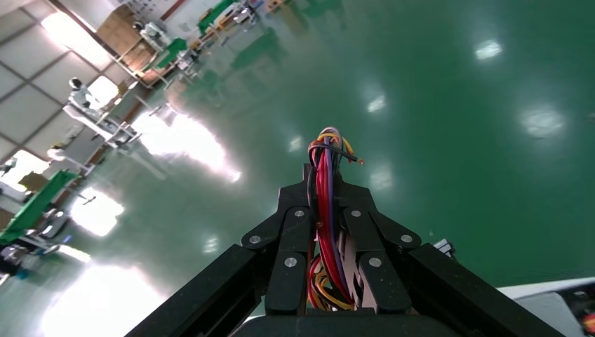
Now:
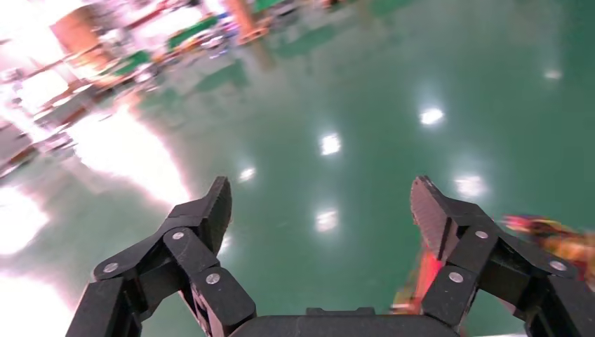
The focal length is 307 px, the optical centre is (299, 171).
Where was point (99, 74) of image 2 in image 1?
[146, 68]
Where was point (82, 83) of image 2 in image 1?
[135, 79]
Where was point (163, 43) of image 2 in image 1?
[197, 27]
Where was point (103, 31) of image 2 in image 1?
[142, 25]
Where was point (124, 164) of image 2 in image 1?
[179, 150]
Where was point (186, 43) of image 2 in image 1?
[217, 22]
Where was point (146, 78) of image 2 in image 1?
[187, 64]
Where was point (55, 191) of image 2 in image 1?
[129, 182]
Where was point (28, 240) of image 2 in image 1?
[113, 226]
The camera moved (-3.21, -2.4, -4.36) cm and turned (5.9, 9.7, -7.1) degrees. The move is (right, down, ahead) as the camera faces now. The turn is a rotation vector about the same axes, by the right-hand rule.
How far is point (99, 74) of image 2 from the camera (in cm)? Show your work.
In image 1: (146, 68)
Lens distortion: small
With the camera's turn undone = (146, 68) rotated by (-5.9, -9.7, 7.1) degrees = (95, 71)
Shift in x = 95 - 99 = -4 px, too small to triangulate
Estimated depth: about 553.5 cm
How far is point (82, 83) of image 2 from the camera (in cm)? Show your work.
In image 1: (135, 79)
Lens distortion: small
With the camera's turn undone = (135, 79) rotated by (-5.9, -9.7, 7.1) degrees = (80, 80)
Shift in y = 80 - 83 = -3 px, too small to triangulate
Estimated depth: about 548.3 cm
